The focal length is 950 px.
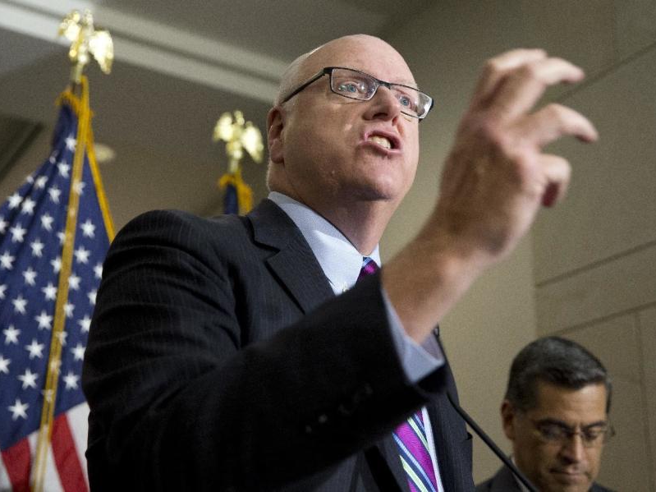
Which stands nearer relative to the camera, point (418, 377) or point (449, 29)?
point (418, 377)

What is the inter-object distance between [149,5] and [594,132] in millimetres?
5361

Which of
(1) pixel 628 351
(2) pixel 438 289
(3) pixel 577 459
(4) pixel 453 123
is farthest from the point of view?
(4) pixel 453 123

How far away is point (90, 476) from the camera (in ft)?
3.83

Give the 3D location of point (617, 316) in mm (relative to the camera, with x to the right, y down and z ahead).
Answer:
(1220, 297, 3976)

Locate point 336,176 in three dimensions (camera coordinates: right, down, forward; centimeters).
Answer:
(1, -12, 162)

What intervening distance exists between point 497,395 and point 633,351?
998 mm

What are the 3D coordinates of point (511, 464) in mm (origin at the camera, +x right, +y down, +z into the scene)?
(278, 330, 1431)

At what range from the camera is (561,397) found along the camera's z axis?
3.26 m

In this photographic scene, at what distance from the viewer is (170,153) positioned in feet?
23.5

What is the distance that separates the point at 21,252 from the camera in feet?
14.3

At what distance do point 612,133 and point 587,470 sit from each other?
5.36 feet

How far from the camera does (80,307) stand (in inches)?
172

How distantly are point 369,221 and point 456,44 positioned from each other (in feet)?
13.8

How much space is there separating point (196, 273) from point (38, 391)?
3.08 meters

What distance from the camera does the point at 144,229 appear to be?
126 centimetres

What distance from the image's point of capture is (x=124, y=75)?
20.1ft

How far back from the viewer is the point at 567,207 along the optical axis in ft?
14.3

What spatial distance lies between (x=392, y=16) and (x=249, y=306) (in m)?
5.14

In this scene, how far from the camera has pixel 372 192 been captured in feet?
5.15

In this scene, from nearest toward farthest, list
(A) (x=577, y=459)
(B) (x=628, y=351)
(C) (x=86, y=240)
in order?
1. (A) (x=577, y=459)
2. (B) (x=628, y=351)
3. (C) (x=86, y=240)

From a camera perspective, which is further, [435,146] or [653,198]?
[435,146]

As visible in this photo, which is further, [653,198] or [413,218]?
[413,218]
